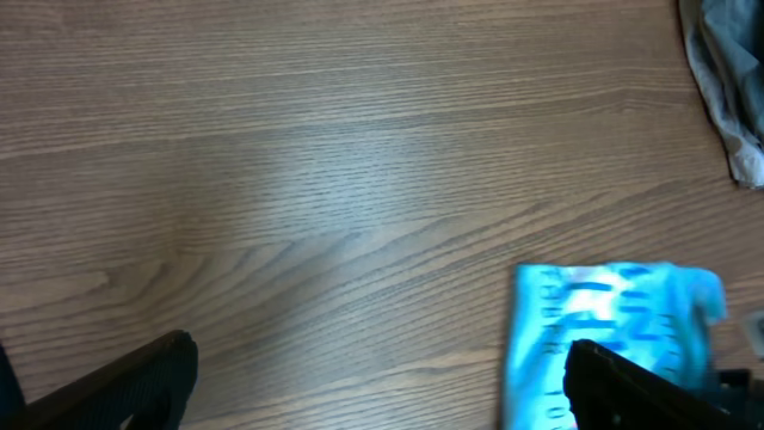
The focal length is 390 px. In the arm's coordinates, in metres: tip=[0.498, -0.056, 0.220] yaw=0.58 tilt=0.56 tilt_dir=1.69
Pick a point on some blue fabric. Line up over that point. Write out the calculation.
Blue fabric: pixel (642, 308)
Spot straight below the gripper: (307, 267)
Offset right in the picture ~ 0.325 m
Offset up in the picture ~ -0.043 m
Picture right, in the arm's axes = (cos(yaw), sin(yaw)) = (cos(0.58), sin(0.58)) = (0.836, 0.548)
Picture up, in the arm's axes = (-sin(yaw), cos(yaw)) = (-0.548, 0.836)
Move = offset right * picture right + offset up * picture up = 0.325 * (0.836, 0.548) + (-0.043) * (-0.548, 0.836) = (0.295, 0.142) m
Target = tip + move = (0.498, -0.056) + (0.295, 0.142) = (0.793, 0.086) m
Distance to move = sqrt(0.295**2 + 0.142**2) = 0.327 m
Already lined up (within 0.02 m)? 0.327 >= 0.02, so no
